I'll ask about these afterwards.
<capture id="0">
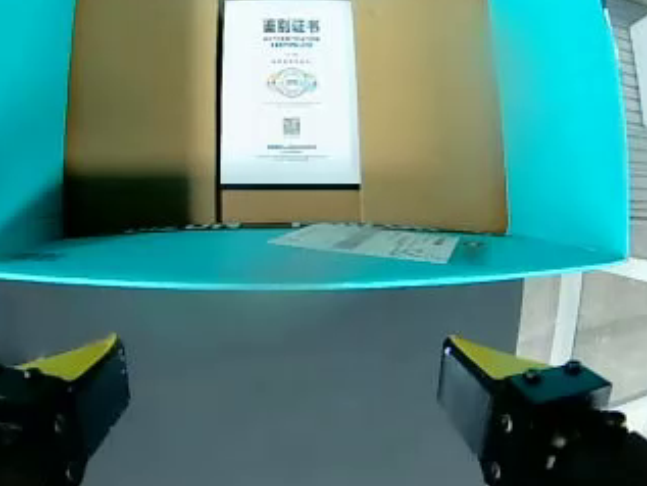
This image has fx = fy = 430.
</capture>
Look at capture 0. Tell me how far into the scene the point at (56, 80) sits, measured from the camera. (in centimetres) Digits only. 28.6
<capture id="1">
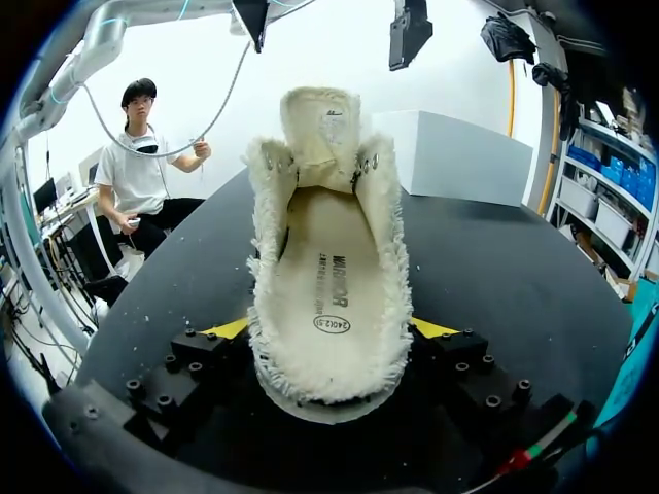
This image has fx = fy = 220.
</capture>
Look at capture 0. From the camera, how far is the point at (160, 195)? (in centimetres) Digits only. 33.1
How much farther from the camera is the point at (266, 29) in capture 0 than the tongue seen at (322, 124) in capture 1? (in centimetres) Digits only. 17.2
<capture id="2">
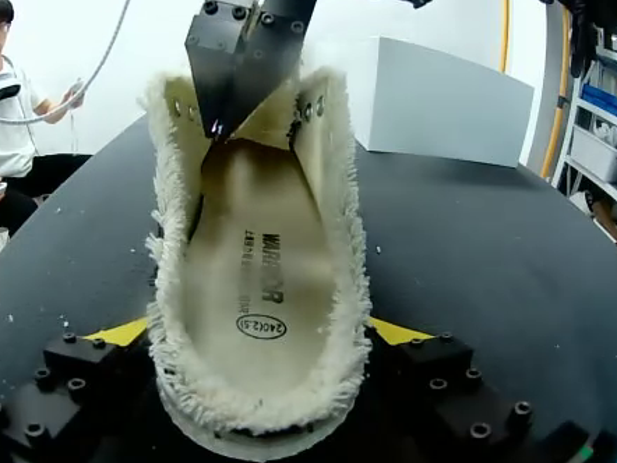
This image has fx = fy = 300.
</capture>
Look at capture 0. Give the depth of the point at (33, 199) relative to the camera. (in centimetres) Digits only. 26.8
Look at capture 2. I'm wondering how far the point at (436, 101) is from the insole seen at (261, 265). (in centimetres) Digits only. 32.0
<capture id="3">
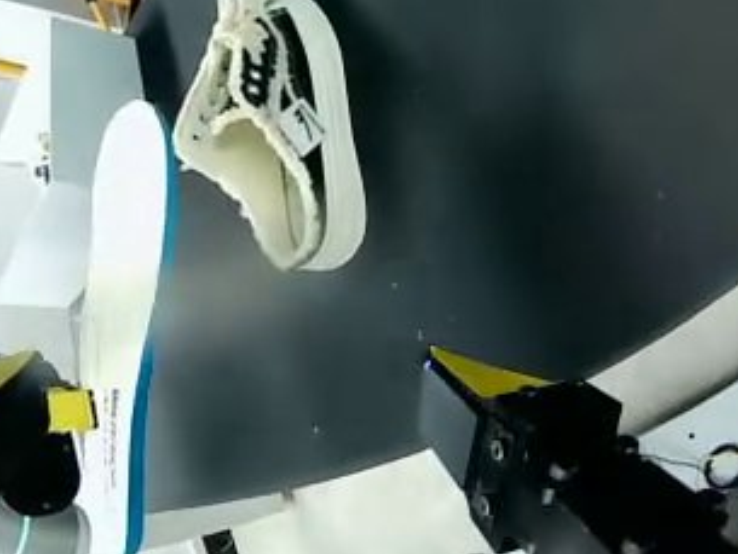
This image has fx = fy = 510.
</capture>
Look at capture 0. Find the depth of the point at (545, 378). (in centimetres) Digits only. 8.3
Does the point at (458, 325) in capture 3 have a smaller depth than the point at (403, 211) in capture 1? no
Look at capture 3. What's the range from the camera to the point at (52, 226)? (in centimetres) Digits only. 52.1
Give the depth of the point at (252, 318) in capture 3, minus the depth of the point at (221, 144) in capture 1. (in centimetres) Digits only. -84.3
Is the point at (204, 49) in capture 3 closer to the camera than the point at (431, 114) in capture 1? no
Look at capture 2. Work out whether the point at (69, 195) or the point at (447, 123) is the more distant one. point at (447, 123)
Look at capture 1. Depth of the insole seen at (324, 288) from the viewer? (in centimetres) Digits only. 12.0
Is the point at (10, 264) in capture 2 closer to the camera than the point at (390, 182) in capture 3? yes
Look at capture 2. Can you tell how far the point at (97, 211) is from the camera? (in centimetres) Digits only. 19.0
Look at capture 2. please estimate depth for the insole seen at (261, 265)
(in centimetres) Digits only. 12.7
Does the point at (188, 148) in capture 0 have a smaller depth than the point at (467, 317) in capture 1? no
